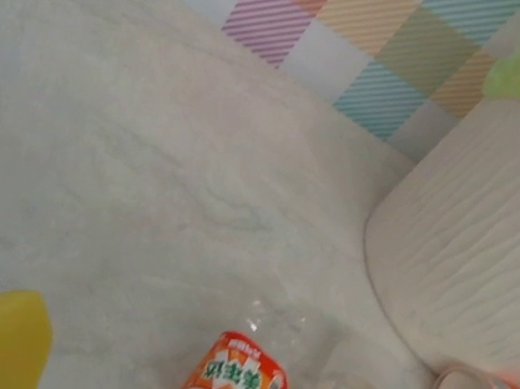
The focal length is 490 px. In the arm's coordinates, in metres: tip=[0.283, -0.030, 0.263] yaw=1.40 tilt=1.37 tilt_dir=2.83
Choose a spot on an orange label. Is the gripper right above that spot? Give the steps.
Orange label: at (232, 379)
Going straight down, the gripper lands: below the picture
Offset right in the picture ≈ 0.079 m
Offset up in the picture ≈ 0.070 m
Picture right, in the arm's axes = (cos(yaw), sin(yaw)) = (cos(1.40), sin(1.40)) = (0.170, 0.985)
Picture up, in the arm's axes = (-sin(yaw), cos(yaw)) = (-0.985, 0.170)
Move = offset right × picture right + offset up × picture up = 0.079 × (0.170, 0.985) + 0.070 × (-0.985, 0.170) = (-0.056, 0.090) m
Goal = tip + move = (0.283, -0.030) + (-0.056, 0.090) = (0.227, 0.060) m
Length of the move = √((-0.056)² + 0.090²) = 0.106 m
Lined up (within 0.02 m)? 0.106 ≥ 0.02, so no
